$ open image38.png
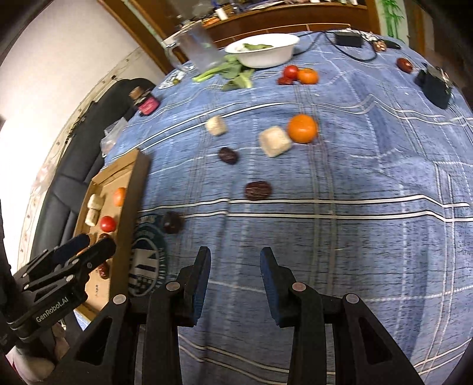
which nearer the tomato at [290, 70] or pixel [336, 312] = pixel [336, 312]
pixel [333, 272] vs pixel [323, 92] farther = pixel [323, 92]
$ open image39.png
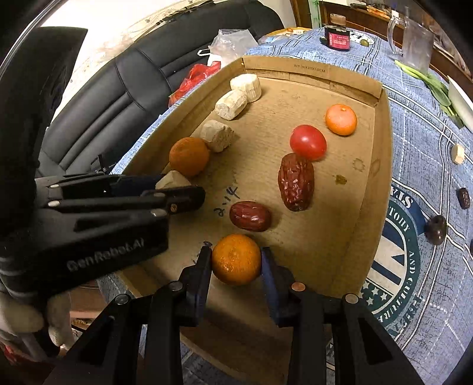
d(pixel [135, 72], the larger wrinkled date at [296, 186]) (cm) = 100.3
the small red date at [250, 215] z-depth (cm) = 12.2
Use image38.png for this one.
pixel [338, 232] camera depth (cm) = 13.8
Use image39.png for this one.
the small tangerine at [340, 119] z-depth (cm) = 13.4
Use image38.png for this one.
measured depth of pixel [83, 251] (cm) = 11.0
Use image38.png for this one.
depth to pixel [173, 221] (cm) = 20.2
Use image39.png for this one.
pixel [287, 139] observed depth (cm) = 16.2
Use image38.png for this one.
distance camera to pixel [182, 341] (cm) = 14.8
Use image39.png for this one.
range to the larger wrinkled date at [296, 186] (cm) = 11.9
